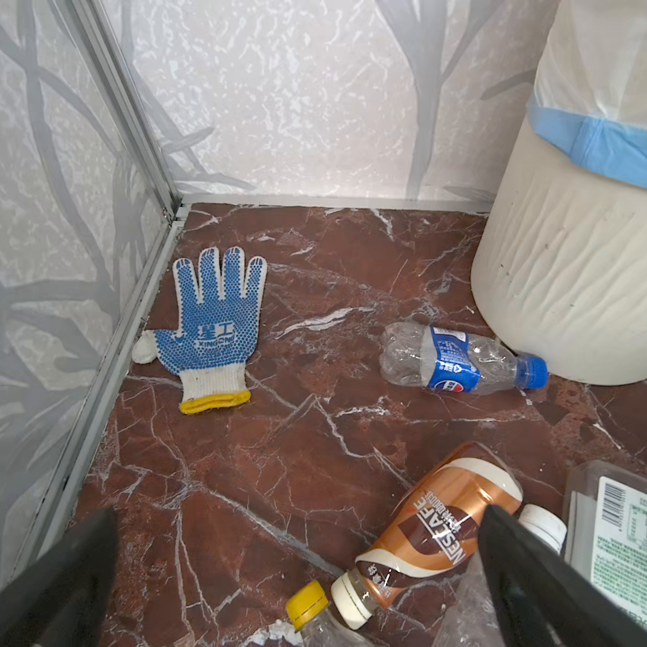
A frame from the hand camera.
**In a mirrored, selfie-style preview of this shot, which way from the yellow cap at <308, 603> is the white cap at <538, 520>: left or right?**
left

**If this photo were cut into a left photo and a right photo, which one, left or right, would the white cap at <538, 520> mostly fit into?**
right

